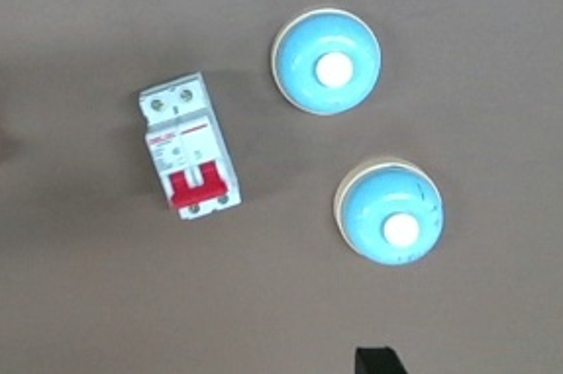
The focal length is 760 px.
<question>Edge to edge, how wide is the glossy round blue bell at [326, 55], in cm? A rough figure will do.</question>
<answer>6 centimeters wide.</answer>
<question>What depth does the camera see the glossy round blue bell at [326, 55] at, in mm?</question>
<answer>It's 422 millimeters away.</answer>
